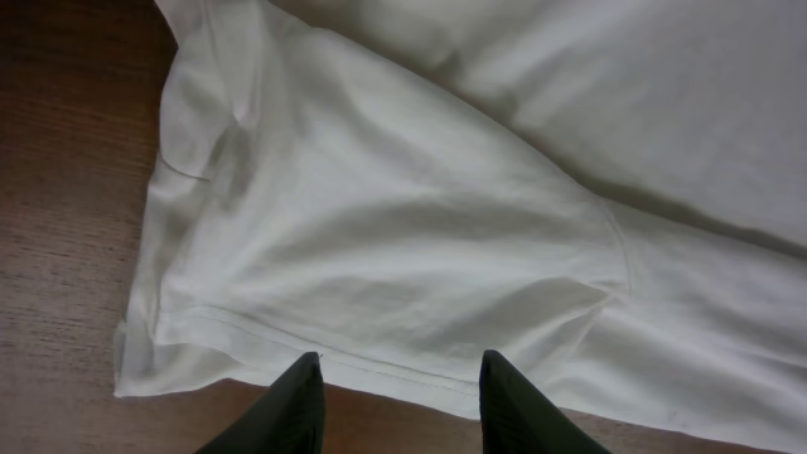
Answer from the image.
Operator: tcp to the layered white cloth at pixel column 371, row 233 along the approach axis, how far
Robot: Roughly 0.086 m.
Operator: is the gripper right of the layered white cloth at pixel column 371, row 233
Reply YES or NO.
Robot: YES
